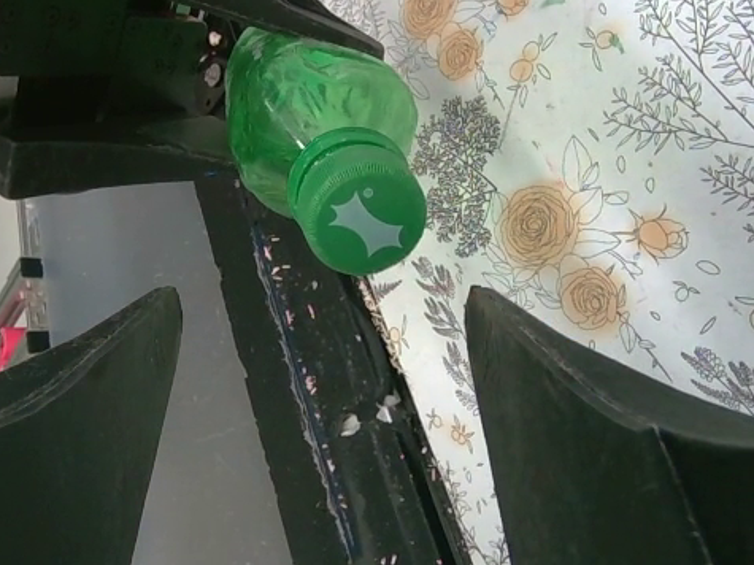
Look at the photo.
If a slot were cut just big enough for the green bottle at pixel (x=319, y=113) to pass through lying flat, could the green plastic screw cap at pixel (x=357, y=205) also pass through it?
Yes.
With scissors working up from the picture's bottom, which of the green bottle at pixel (x=319, y=113) or the green plastic screw cap at pixel (x=357, y=205) do they reach first?
The green plastic screw cap.
Does the green plastic screw cap at pixel (x=357, y=205) need a smaller clear spot on the shelf than the green bottle at pixel (x=319, y=113) before the robot sets it down?
Yes.
